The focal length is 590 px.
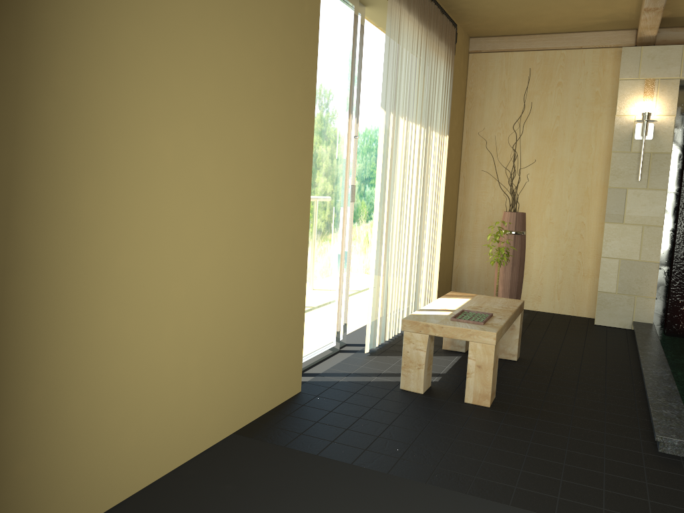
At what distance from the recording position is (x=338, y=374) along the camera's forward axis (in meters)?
3.51

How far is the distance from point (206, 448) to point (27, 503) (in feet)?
2.76

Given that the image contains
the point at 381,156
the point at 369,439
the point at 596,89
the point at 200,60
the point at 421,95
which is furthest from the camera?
the point at 596,89

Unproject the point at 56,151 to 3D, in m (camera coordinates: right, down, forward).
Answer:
(-0.80, -0.27, 1.65)

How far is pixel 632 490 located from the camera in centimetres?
229

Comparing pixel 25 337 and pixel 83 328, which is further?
pixel 83 328

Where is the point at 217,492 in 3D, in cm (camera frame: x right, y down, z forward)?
(-44, 87, 211)

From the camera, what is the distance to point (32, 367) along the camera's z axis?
1646mm

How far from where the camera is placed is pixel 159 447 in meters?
2.17

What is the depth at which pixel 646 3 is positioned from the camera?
418 centimetres

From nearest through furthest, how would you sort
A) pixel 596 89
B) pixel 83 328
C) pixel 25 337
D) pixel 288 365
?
pixel 25 337
pixel 83 328
pixel 288 365
pixel 596 89

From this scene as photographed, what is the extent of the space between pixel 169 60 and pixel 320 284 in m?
1.93

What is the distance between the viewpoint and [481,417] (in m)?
2.96

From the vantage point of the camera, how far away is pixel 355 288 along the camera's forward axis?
656cm

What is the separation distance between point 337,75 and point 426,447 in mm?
2229

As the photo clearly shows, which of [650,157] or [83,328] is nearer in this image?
[83,328]

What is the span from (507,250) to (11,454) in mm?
4127

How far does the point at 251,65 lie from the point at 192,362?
4.06 feet

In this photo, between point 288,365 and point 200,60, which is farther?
point 288,365

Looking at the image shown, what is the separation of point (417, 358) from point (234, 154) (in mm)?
1541

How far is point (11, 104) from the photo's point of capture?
1.52 metres

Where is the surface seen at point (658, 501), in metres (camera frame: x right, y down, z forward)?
(1.19, 0.95, 2.22)

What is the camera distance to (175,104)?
208 cm
